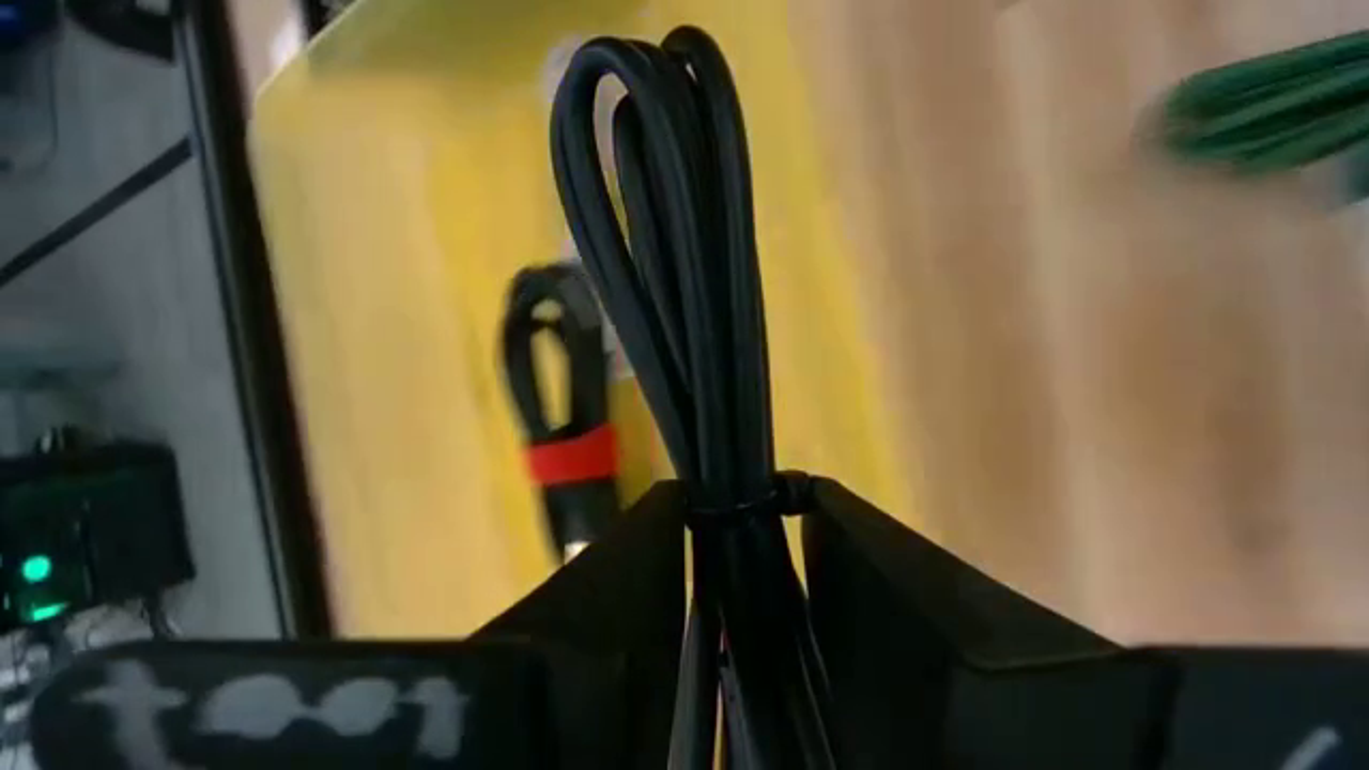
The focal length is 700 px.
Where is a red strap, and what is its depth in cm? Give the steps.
Location: (567, 460)
Edges: (529, 460), (614, 450)
Size in the image = √((614 − 529)² + (460 − 450)²) = 86 px
Actual size ≈ 2.7 cm
Depth = focal length × actual size / size in the image = 700 × 2.7 / 86 = 22.0 cm
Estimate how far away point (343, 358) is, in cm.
26.3
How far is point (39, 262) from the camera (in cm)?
270.3
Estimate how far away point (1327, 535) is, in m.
0.154
